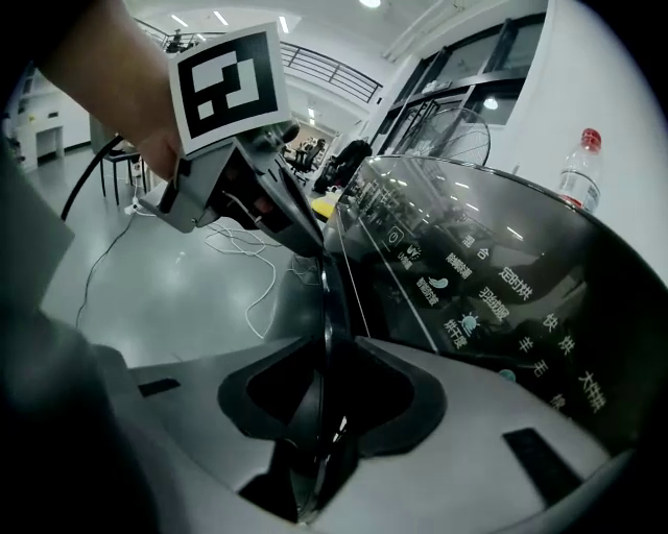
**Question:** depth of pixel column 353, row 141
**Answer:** 241.3 cm

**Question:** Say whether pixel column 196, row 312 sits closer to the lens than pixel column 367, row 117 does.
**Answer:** yep

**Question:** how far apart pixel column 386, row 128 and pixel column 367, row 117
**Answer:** 77.0 cm

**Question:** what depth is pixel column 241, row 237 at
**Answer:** 111.8 cm

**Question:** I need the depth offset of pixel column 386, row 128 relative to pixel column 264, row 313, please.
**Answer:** 183.2 cm

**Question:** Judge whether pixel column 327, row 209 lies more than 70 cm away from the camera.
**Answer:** yep

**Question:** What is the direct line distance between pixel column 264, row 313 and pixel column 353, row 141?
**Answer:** 302.0 cm

